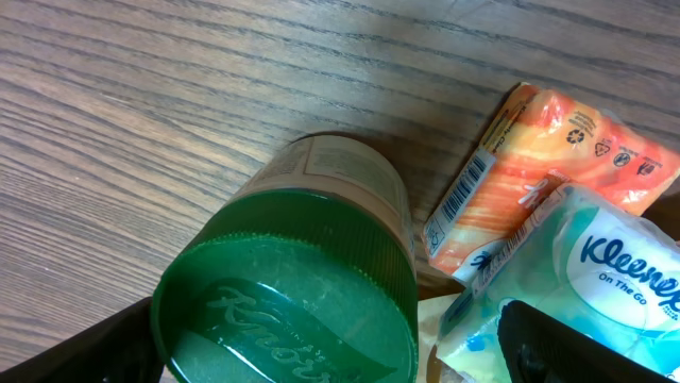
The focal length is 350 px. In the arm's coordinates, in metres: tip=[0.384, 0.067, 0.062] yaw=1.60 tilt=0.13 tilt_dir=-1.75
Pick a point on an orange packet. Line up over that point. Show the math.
Orange packet: at (554, 143)
Spot straight below the gripper: (336, 316)
Gap right in the image: about 0.064 m
Gap up in the image: about 0.041 m
Image right, in the arm's axes = (cos(yaw), sin(yaw)) = (cos(1.60), sin(1.60)) = (-0.029, 1.000)
Image up, in the arm's axes = (-sin(yaw), cos(yaw)) = (-1.000, -0.029)
Move = gap right * image right + gap up * image up = 0.064 * (-0.029, 1.000) + 0.041 * (-1.000, -0.029) = (-0.043, 0.063) m
Target = tip + move = (0.384, 0.067) + (-0.043, 0.063) = (0.341, 0.130) m
Distance to move = sqrt((-0.043)^2 + 0.063^2) = 0.076 m
Lined up already (within 0.02 m)? 0.076 >= 0.02, so no
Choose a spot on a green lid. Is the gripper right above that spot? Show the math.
Green lid: at (284, 303)
Spot straight below the gripper: (336, 316)
Gap right in the image: about -0.010 m
Gap up in the image: about 0.016 m
Image right, in the arm's axes = (cos(yaw), sin(yaw)) = (cos(1.60), sin(1.60)) = (-0.029, 1.000)
Image up, in the arm's axes = (-sin(yaw), cos(yaw)) = (-1.000, -0.029)
Move = gap right * image right + gap up * image up = -0.010 * (-0.029, 1.000) + 0.016 * (-1.000, -0.029) = (-0.016, -0.010) m
Target = tip + move = (0.384, 0.067) + (-0.016, -0.010) = (0.368, 0.057) m
Distance to move = sqrt((-0.016)^2 + (-0.010)^2) = 0.019 m
Lined up (within 0.02 m)? 0.019 < 0.02, so yes
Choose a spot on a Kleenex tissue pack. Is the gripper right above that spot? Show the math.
Kleenex tissue pack: at (587, 264)
Spot straight below the gripper: (336, 316)
Gap right in the image: about 0.071 m
Gap up in the image: about 0.011 m
Image right, in the arm's axes = (cos(yaw), sin(yaw)) = (cos(1.60), sin(1.60)) = (-0.029, 1.000)
Image up, in the arm's axes = (-sin(yaw), cos(yaw)) = (-1.000, -0.029)
Move = gap right * image right + gap up * image up = 0.071 * (-0.029, 1.000) + 0.011 * (-1.000, -0.029) = (-0.013, 0.071) m
Target = tip + move = (0.384, 0.067) + (-0.013, 0.071) = (0.371, 0.138) m
Distance to move = sqrt((-0.013)^2 + 0.071^2) = 0.072 m
Lined up (within 0.02 m)? 0.072 >= 0.02, so no
